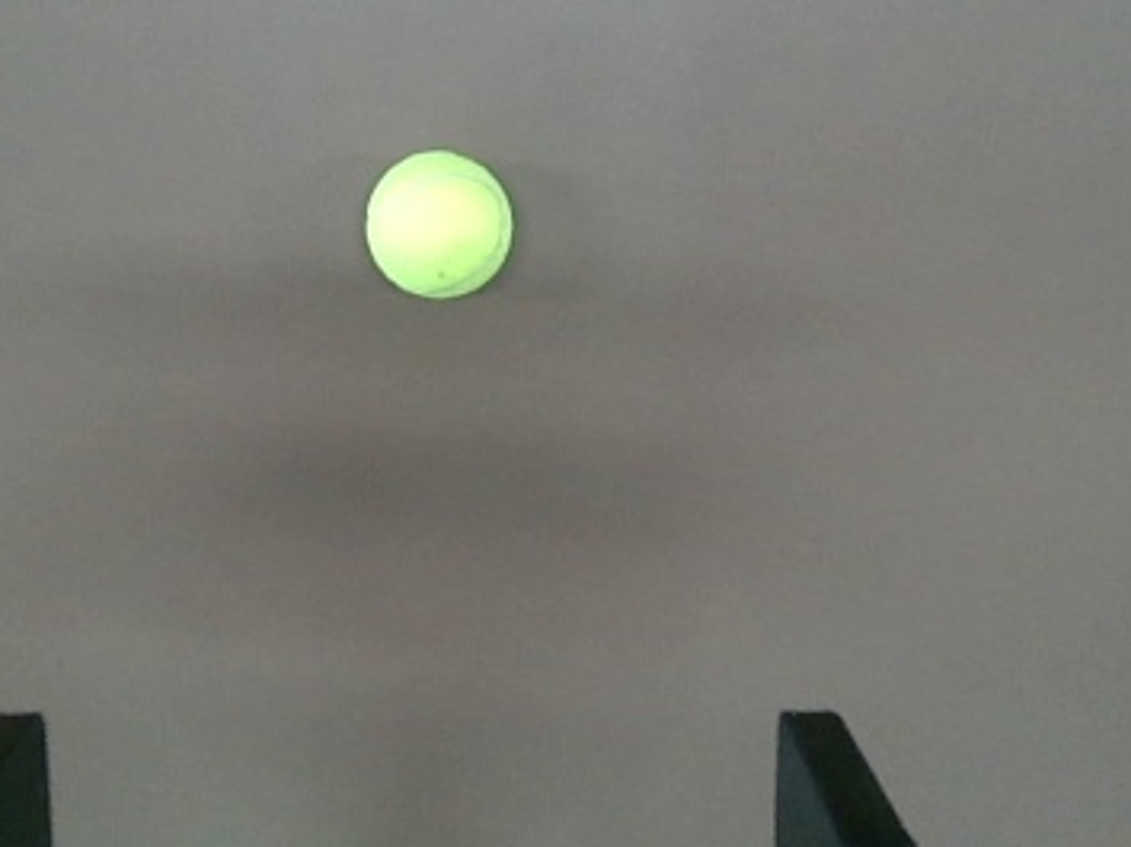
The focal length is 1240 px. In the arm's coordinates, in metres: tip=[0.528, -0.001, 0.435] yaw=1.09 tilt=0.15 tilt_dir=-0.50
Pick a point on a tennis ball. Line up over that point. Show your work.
Tennis ball: pixel (439, 215)
Where the gripper would land: (474, 199)
Offset right in the picture ≈ -0.016 m
Offset up in the picture ≈ -0.006 m
Picture right, in the arm's axes = (cos(yaw), sin(yaw)) = (cos(1.09), sin(1.09)) = (0.462, 0.887)
Picture up, in the arm's axes = (-sin(yaw), cos(yaw)) = (-0.887, 0.462)
Move = offset right * picture right + offset up * picture up = -0.016 * (0.462, 0.887) + (-0.006) * (-0.887, 0.462) = (-0.002, -0.017) m
New position = tip + move = (0.528, -0.001) + (-0.002, -0.017) = (0.526, -0.018) m
Length of the move = sqrt((-0.002)^2 + (-0.017)^2) = 0.017 m
Already lined up (within 0.02 m)? 0.017 < 0.02, so yes
